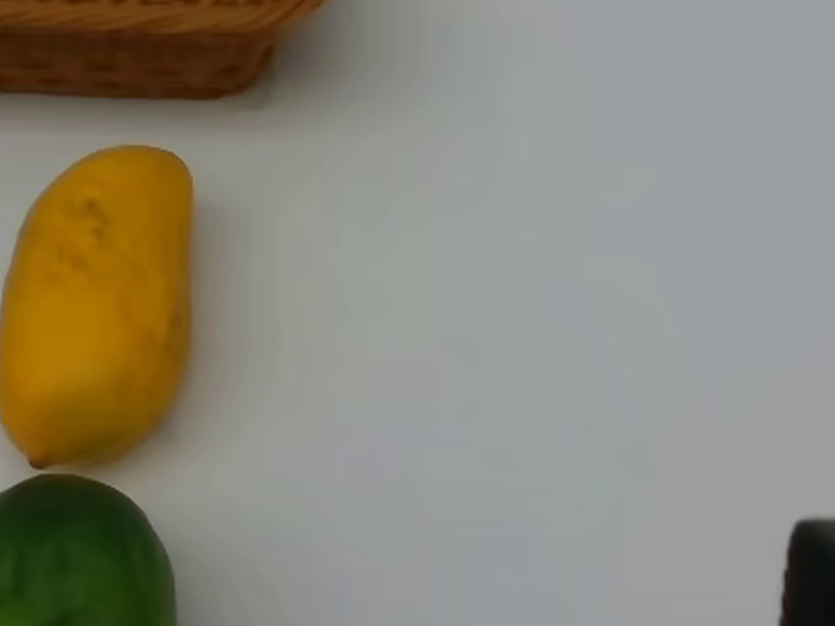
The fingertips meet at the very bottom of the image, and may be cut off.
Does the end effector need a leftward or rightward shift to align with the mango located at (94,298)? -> left
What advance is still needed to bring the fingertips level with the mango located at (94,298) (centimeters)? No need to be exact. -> 27 centimeters
